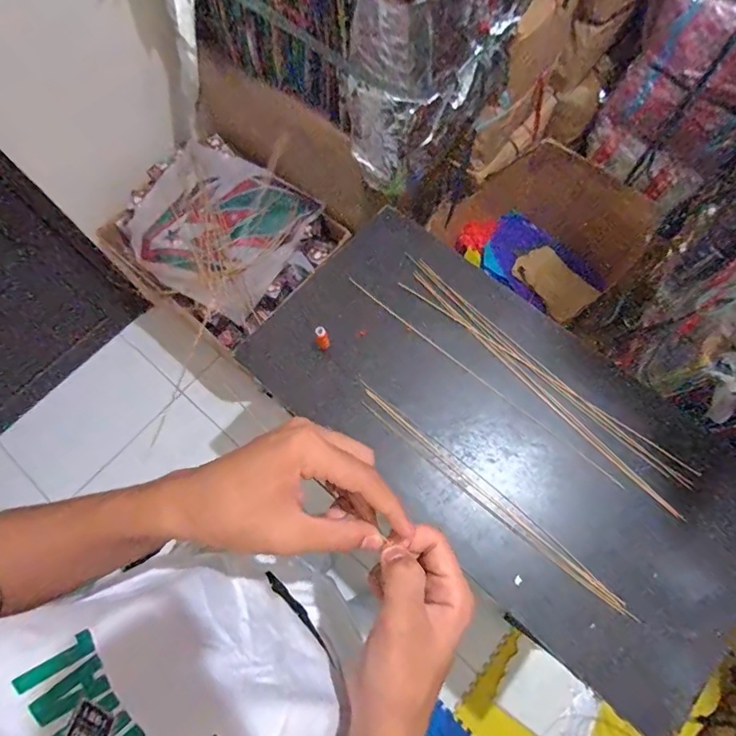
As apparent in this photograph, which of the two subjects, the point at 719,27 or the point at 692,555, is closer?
the point at 692,555

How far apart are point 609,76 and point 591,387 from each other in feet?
3.45

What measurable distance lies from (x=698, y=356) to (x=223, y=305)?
0.97m

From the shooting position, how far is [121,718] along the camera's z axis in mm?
210

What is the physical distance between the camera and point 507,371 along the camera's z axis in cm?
73.6

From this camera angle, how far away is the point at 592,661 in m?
0.59

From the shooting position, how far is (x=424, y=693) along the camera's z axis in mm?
270

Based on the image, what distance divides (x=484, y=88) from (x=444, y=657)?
95.0cm

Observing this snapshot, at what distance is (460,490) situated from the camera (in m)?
0.66

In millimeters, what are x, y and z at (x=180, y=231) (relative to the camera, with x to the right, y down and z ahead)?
(-469, -343, 1134)

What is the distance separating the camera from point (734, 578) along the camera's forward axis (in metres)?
0.59

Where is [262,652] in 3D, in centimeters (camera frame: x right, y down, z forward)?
(-7.6, 20.5, 32.5)

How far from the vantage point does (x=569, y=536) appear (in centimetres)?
64.1

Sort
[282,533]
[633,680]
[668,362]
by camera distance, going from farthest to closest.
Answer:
1. [668,362]
2. [633,680]
3. [282,533]

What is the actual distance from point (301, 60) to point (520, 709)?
1.57 metres

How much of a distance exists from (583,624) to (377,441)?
1.193 feet

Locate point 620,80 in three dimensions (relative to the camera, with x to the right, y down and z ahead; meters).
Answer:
(0.723, -0.823, 1.294)

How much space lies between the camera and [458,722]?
1.17m

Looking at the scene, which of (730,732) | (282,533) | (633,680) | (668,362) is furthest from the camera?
(730,732)

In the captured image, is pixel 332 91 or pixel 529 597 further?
pixel 332 91

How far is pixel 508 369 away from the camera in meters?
0.74

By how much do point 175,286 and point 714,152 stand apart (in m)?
1.47
